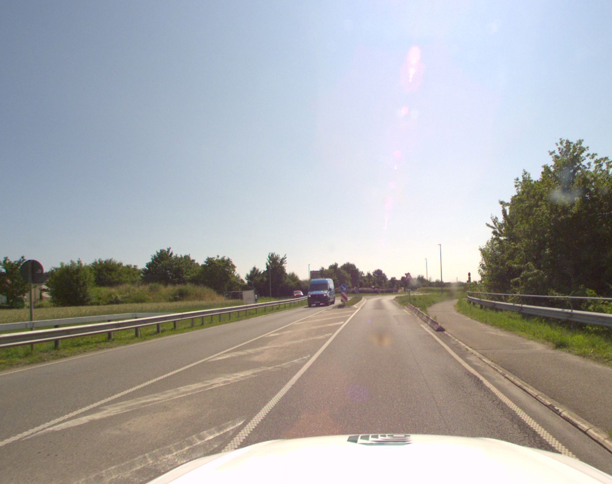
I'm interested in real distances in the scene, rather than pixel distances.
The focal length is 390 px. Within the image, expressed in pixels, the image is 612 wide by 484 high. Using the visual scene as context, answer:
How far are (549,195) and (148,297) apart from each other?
6012 centimetres

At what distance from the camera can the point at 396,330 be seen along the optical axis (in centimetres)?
1303

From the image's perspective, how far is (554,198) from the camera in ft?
47.1

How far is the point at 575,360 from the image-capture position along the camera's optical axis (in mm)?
6551

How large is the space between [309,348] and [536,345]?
18.7 ft

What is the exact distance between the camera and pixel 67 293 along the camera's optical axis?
62.6 metres

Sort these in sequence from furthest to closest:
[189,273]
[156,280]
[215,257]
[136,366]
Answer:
1. [189,273]
2. [156,280]
3. [215,257]
4. [136,366]

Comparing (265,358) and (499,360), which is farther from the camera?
(265,358)

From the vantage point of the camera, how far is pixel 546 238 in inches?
559

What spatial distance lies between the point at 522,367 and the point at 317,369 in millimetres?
3758

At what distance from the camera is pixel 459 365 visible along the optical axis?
22.3 feet

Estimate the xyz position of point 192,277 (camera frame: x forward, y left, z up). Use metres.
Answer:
(72.55, 19.32, -6.56)

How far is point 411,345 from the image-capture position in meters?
9.59

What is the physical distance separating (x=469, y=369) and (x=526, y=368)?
38.4 inches

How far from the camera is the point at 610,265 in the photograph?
11252 millimetres

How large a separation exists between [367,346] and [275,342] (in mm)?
2912

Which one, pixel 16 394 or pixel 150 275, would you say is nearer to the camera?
pixel 16 394

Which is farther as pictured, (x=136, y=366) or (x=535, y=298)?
(x=535, y=298)

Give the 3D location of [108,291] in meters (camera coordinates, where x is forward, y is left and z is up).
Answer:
(67.51, 30.53, -8.22)

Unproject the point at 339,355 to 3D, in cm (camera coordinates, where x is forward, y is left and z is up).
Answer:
(858, -80, -255)

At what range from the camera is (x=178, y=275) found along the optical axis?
7480 cm

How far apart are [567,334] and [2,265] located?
85.0m

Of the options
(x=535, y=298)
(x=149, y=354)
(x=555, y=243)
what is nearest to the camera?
(x=149, y=354)
